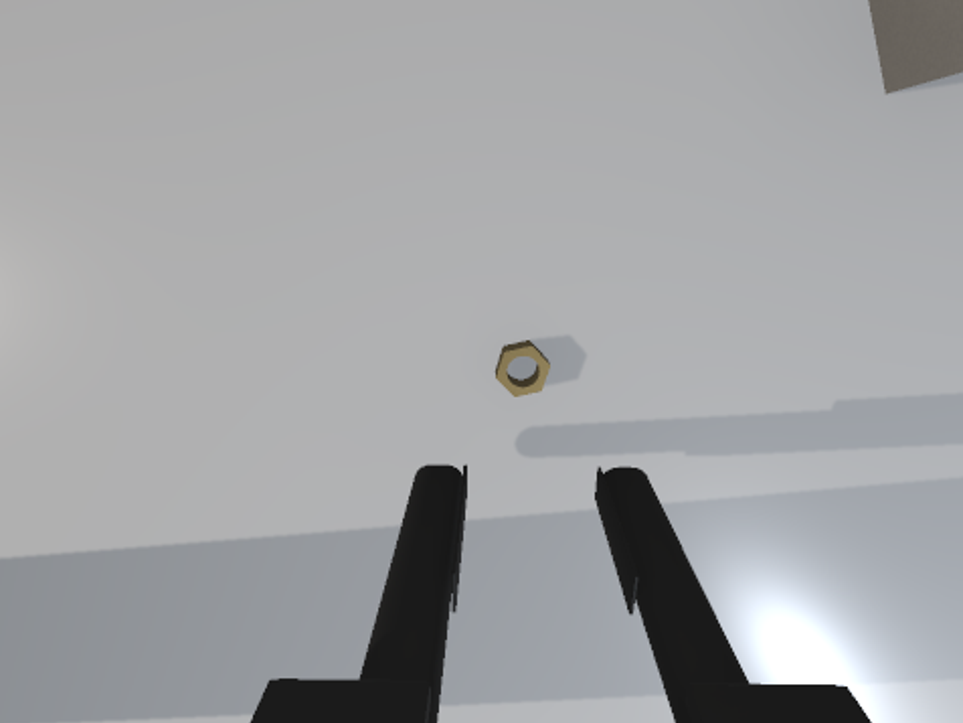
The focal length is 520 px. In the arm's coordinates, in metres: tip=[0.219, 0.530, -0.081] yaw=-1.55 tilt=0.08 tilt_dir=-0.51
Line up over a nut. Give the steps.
Nut: pixel (529, 381)
Where the gripper would land: (525, 450)
Offset right in the picture ≈ -0.001 m
Offset up in the picture ≈ 0.022 m
Picture right, in the arm's axes = (cos(yaw), sin(yaw)) = (cos(-1.55), sin(-1.55)) = (0.021, -1.000)
Picture up, in the arm's axes = (-sin(yaw), cos(yaw)) = (1.000, 0.021)
Move = offset right · picture right + offset up · picture up = -0.001 · (0.021, -1.000) + 0.022 · (1.000, 0.021) = (0.022, 0.001) m
Target = tip + move = (0.219, 0.530) + (0.022, 0.001) = (0.241, 0.531) m
Distance to move = √(0.022² + 0.001²) = 0.022 m
Lined up to begin with (within 0.02 m)? 0.022 ≥ 0.02, so no
